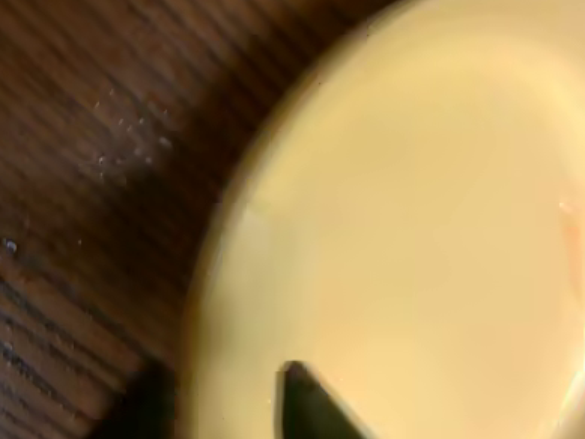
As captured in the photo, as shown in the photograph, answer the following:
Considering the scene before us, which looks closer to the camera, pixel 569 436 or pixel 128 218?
pixel 128 218

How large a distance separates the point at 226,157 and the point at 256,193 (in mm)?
14

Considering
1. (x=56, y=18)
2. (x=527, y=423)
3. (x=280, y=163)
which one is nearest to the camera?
(x=56, y=18)

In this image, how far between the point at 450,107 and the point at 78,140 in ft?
0.356

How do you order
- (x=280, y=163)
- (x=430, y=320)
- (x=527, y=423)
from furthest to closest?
(x=527, y=423) → (x=430, y=320) → (x=280, y=163)

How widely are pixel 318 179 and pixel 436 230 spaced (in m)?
0.045

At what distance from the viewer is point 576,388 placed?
0.670 ft

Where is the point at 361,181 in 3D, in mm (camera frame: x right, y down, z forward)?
(20, -11, 148)

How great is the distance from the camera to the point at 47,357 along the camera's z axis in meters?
0.125

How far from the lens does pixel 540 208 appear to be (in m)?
0.179

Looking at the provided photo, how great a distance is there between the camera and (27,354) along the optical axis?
0.402 ft

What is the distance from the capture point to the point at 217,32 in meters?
0.132

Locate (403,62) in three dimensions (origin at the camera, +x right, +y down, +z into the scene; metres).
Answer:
(0.031, -0.045, 0.143)

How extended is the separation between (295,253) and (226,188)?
28mm

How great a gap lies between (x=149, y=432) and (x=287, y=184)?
8.2cm

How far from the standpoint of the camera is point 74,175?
0.398 feet

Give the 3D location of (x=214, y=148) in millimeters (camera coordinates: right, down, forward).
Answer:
(-22, -20, 136)

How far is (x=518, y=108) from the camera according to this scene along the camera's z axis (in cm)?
16.4

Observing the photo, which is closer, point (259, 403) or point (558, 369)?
point (259, 403)

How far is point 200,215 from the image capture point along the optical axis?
0.451 ft

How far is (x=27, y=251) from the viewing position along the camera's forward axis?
0.390ft

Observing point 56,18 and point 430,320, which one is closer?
point 56,18

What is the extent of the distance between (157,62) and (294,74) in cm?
4.0
